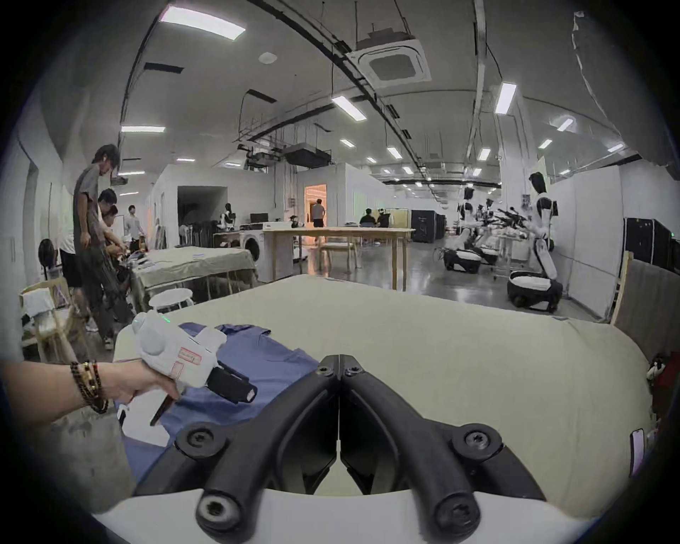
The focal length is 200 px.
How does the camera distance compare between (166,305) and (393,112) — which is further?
(393,112)

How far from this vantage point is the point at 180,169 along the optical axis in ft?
15.286

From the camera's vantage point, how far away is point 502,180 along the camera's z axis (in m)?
4.015

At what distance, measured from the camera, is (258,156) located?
628.9cm

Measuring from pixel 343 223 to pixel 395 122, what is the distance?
473.8 cm

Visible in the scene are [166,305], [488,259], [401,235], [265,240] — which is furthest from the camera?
[488,259]

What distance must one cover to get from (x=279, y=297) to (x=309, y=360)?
539 mm

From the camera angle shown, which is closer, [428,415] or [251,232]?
[428,415]

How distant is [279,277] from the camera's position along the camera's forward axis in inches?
109.20

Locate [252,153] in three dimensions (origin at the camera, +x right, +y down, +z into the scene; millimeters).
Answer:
(-3281, -4453, 6204)

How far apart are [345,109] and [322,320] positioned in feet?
15.187

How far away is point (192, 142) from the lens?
4.817 m

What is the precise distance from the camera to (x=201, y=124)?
4.507 metres

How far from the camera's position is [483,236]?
3.775 metres

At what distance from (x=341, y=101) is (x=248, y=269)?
380.0 cm

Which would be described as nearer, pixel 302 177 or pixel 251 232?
pixel 251 232

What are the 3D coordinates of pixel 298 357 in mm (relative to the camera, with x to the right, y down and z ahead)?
(-103, 210, 462)

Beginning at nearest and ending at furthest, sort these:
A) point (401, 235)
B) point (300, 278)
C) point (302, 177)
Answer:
point (300, 278) → point (401, 235) → point (302, 177)

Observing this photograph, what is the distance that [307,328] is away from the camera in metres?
0.652

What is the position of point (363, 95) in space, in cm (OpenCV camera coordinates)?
(49.6, -375.5, 315.2)

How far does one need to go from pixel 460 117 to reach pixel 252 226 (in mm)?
7559

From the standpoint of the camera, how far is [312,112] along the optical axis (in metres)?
3.893

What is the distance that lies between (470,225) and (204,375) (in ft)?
12.390
